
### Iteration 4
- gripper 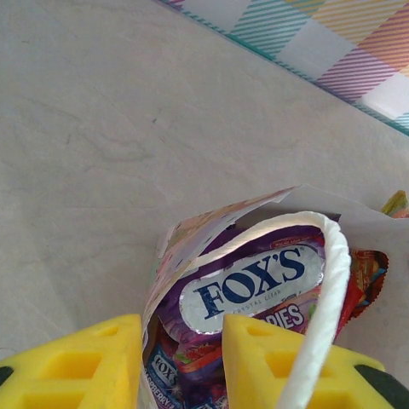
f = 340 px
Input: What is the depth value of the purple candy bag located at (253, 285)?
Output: about 0.210 metres

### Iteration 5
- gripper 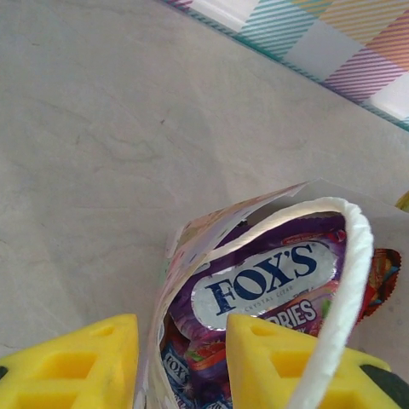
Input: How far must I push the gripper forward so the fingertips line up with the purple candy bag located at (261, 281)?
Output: about 0.094 metres

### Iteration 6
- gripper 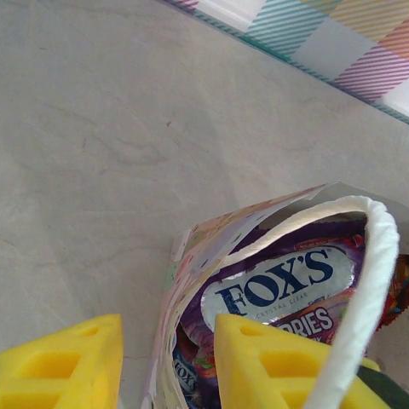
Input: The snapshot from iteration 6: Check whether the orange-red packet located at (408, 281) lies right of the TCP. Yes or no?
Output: yes
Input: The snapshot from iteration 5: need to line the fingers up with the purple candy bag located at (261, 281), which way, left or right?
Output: right
